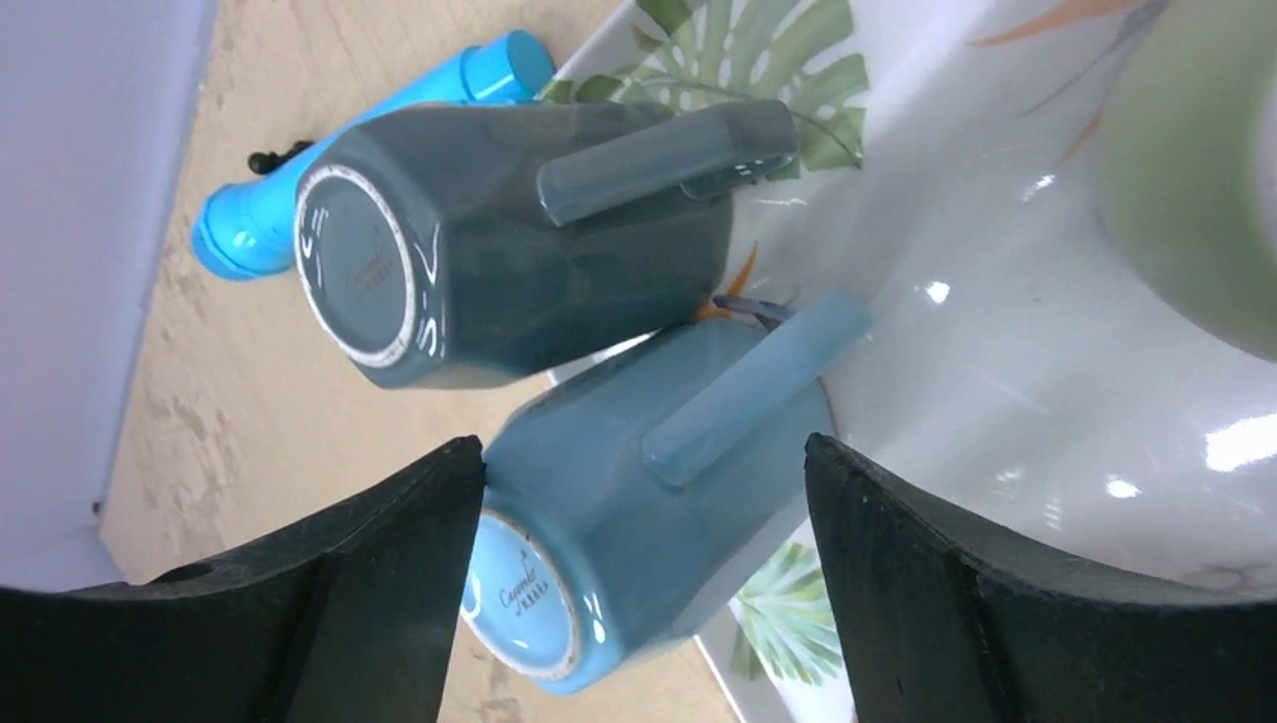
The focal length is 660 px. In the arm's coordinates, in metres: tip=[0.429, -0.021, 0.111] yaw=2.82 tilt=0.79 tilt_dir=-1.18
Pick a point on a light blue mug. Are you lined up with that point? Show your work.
Light blue mug: pixel (645, 503)
Going straight down, the gripper lands at: (642, 486)
Error right in the image ~ 0.004 m
Error up in the image ~ -0.002 m
Image right, in the arm's axes = (cos(yaw), sin(yaw)) = (cos(2.82), sin(2.82)) = (-0.949, 0.316)
Image up, in the arm's axes = (-sin(yaw), cos(yaw)) = (-0.316, -0.949)
Move = error right * image right + error up * image up = 0.004 * (-0.949, 0.316) + (-0.002) * (-0.316, -0.949) = (-0.003, 0.003) m
Goal = tip + move = (0.429, -0.021) + (-0.003, 0.003) = (0.426, -0.018) m
Length of the move = sqrt((-0.003)**2 + 0.003**2) = 0.004 m
Lined up (within 0.02 m)? 0.004 < 0.02, so yes
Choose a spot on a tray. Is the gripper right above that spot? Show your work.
Tray: pixel (1030, 390)
Going straight down, the gripper lands at: (642, 486)
Error right in the image ~ 0.071 m
Error up in the image ~ 0.012 m
Image right, in the arm's axes = (cos(yaw), sin(yaw)) = (cos(2.82), sin(2.82)) = (-0.949, 0.316)
Image up, in the arm's axes = (-sin(yaw), cos(yaw)) = (-0.316, -0.949)
Move = error right * image right + error up * image up = 0.071 * (-0.949, 0.316) + 0.012 * (-0.316, -0.949) = (-0.071, 0.011) m
Goal = tip + move = (0.429, -0.021) + (-0.071, 0.011) = (0.358, -0.010) m
Length of the move = sqrt((-0.071)**2 + 0.011**2) = 0.072 m
Lined up (within 0.02 m)? 0.072 >= 0.02, so no
